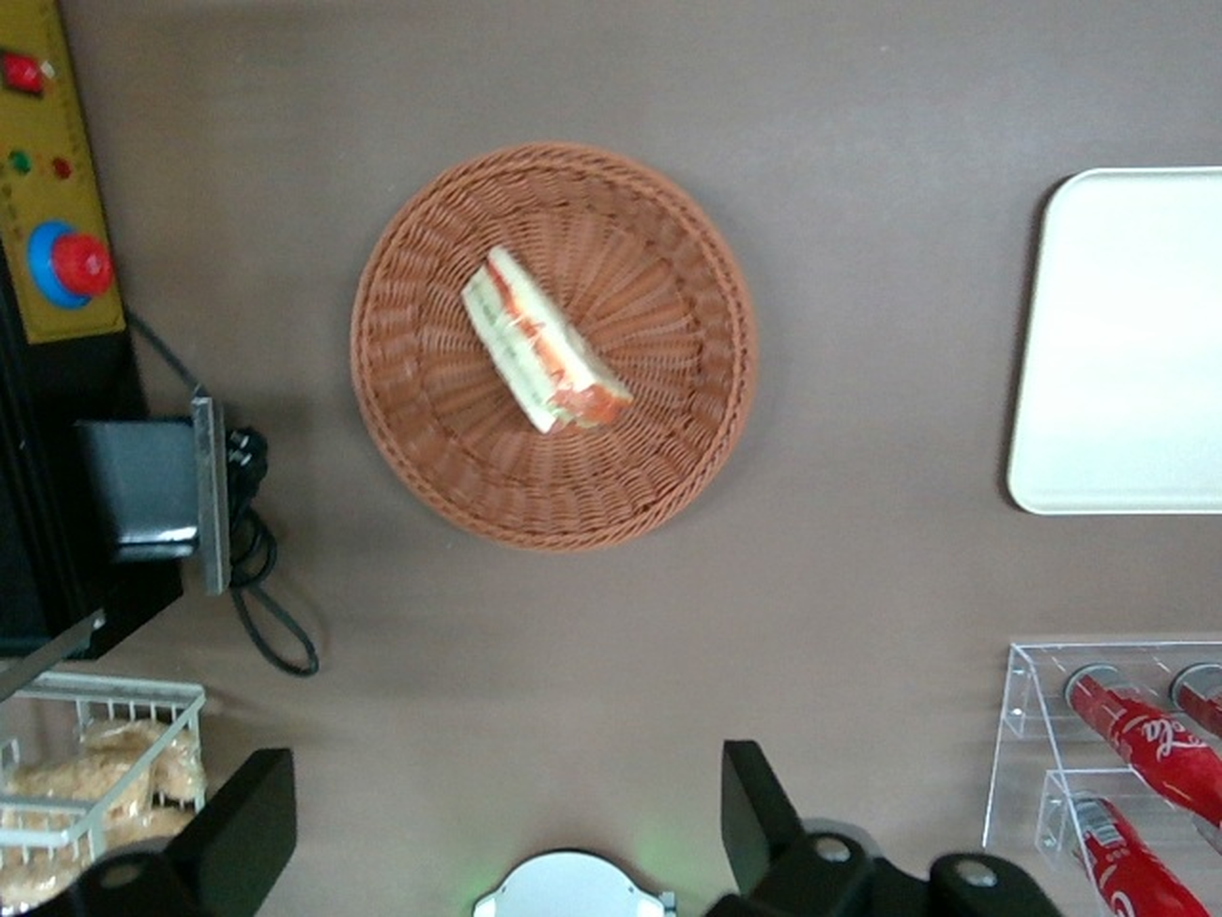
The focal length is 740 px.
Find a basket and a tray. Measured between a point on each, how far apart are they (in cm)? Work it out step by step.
Basket: pixel (442, 461), depth ≈ 58.7 cm
Tray: pixel (1127, 344), depth ≈ 57.1 cm
Gap in the image plane ≈ 54.3 cm
Depth gap = 58.7 − 57.1 = 1.6 cm
Total distance = √(gap in the image plane² + depth gap²) = √(54.3² + 1.6²) = 54.3 cm
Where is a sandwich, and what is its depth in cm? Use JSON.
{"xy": [539, 344], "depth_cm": 51.0}
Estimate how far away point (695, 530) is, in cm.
61.7
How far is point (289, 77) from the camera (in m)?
0.536
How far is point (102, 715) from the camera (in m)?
0.660
